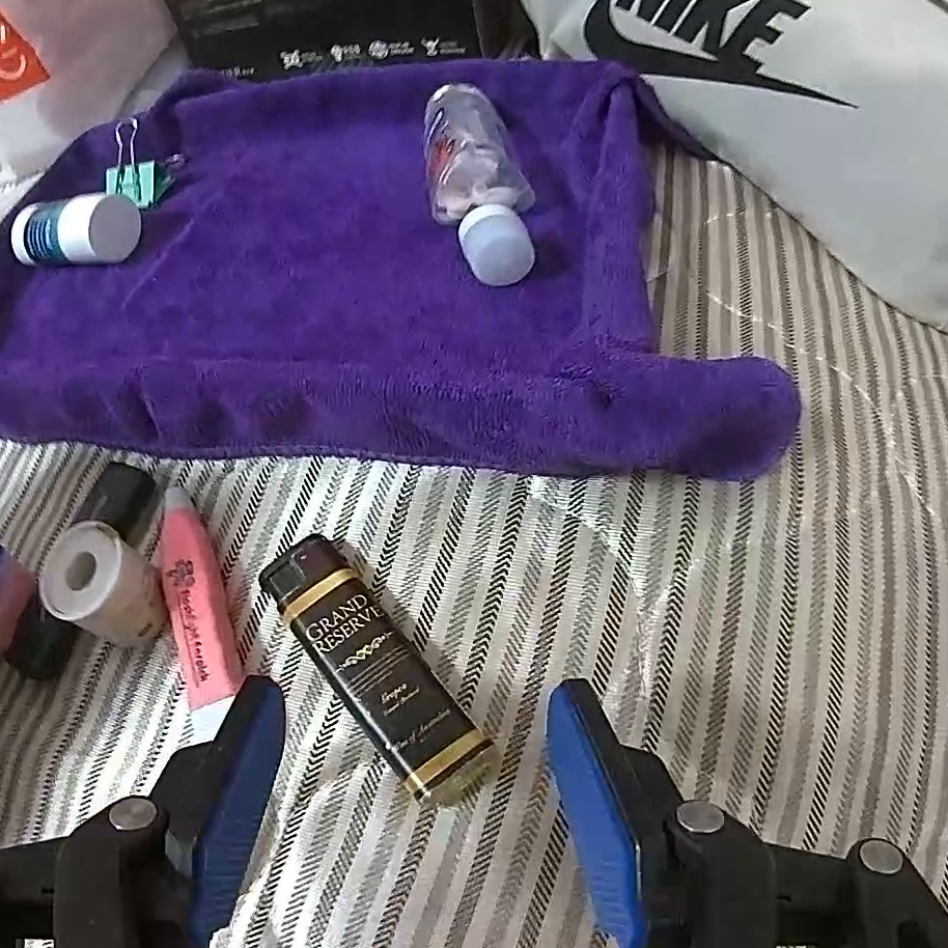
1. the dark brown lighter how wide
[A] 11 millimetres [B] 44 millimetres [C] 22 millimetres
[C] 22 millimetres
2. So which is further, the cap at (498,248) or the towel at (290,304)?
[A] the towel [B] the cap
[A] the towel
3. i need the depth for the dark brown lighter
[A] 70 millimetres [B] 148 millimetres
[B] 148 millimetres
